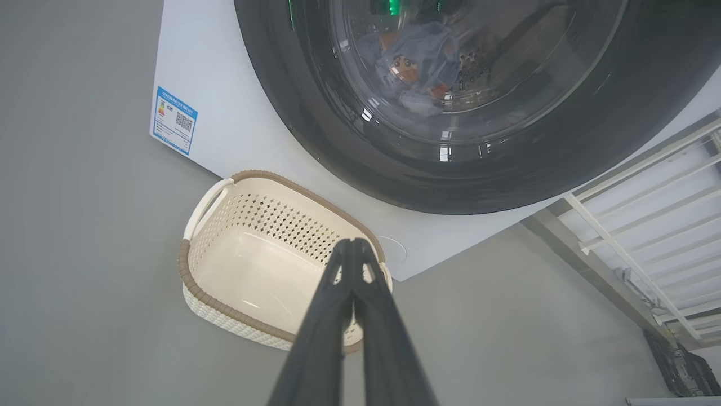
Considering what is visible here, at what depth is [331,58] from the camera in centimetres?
30.5

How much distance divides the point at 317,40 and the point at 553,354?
1.019 m

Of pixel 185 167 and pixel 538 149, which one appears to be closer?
pixel 538 149

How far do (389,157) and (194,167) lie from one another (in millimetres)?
357

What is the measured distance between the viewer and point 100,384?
27.7 centimetres

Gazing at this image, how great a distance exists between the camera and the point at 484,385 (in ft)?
1.901

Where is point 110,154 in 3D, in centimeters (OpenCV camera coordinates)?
(-39.0, -6.4, 41.1)

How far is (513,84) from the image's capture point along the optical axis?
0.327 metres

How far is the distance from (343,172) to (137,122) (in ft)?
1.265

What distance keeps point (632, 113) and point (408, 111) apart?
9.43 inches

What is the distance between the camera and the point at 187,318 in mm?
360

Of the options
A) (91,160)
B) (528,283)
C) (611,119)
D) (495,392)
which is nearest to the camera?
(611,119)

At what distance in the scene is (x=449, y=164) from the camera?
1.143ft

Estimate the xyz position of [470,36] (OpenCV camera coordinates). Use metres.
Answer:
(0.139, -0.202, 0.343)

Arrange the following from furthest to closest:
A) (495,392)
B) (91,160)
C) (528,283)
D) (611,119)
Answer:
1. (528,283)
2. (495,392)
3. (91,160)
4. (611,119)

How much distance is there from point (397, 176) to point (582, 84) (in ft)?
0.705

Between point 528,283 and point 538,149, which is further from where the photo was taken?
point 528,283

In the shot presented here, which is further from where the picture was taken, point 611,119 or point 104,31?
point 104,31

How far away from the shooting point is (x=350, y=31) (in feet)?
1.045

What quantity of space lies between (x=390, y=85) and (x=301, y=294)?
0.373 metres

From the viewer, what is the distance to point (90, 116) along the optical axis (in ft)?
1.379

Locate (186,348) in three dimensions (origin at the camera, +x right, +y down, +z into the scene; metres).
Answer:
(-0.222, 0.195, 0.341)

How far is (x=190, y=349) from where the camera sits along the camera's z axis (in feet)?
1.122
